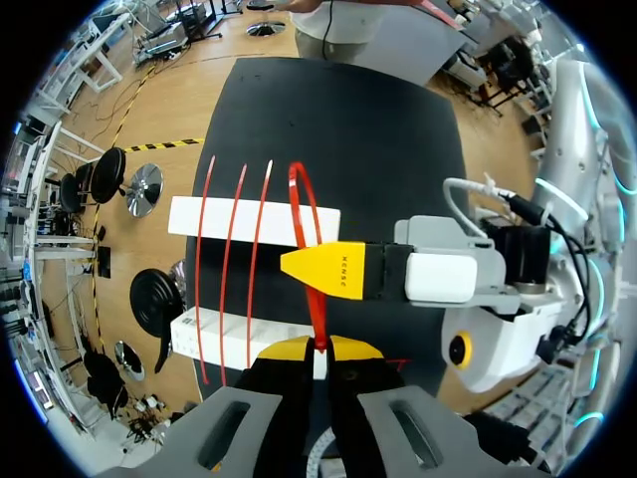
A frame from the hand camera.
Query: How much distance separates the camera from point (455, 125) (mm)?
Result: 484
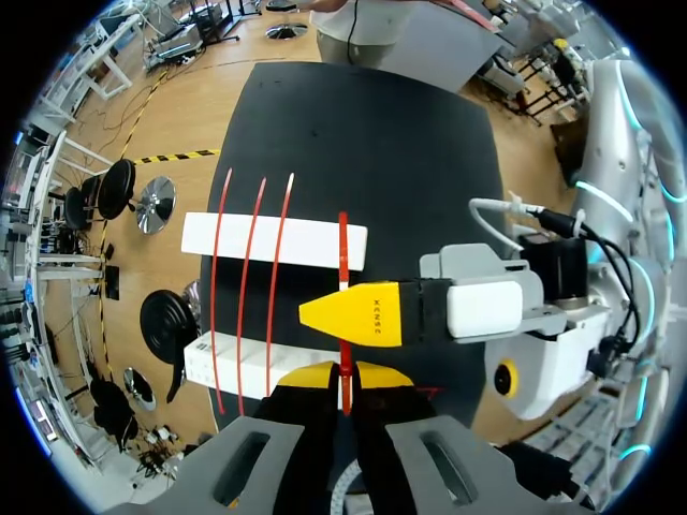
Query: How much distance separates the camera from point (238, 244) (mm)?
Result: 290
